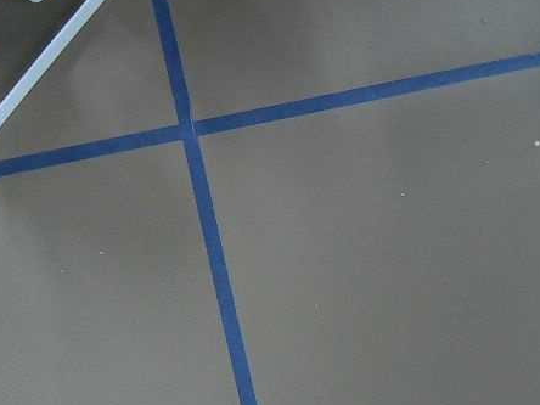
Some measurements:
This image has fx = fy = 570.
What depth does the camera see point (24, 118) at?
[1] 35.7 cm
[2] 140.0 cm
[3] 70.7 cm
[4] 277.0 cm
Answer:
1
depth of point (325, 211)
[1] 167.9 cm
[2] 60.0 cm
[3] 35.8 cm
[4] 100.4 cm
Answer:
3
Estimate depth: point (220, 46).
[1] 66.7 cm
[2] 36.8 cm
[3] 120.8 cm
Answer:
2
